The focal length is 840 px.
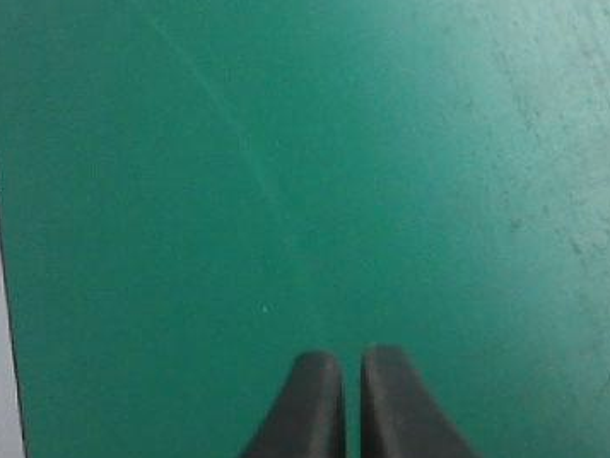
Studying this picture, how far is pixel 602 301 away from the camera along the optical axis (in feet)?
1.38

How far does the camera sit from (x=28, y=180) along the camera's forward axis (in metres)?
0.60

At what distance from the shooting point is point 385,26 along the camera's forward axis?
1.698 ft

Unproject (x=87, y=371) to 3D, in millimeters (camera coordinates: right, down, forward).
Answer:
(-133, 88, 534)

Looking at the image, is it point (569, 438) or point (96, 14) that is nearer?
point (569, 438)

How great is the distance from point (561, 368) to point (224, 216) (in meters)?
0.22

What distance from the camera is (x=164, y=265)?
0.53 meters

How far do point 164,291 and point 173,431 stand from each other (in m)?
0.08

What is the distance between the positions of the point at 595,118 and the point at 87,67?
1.163ft

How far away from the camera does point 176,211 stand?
1.775 feet

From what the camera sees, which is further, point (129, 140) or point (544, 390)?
point (129, 140)

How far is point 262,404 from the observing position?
47.9 centimetres

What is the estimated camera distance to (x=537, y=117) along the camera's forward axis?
461 millimetres

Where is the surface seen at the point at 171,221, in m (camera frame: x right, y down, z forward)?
(-0.084, -0.005, 0.541)

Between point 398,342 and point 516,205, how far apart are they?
97mm

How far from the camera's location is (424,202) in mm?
473

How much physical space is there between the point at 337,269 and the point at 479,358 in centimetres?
9.6

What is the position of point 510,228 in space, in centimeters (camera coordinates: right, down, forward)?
(11.0, 0.0, 44.9)

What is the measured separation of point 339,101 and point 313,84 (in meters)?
0.02

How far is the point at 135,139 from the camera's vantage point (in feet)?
1.88

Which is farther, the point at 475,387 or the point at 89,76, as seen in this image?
the point at 89,76
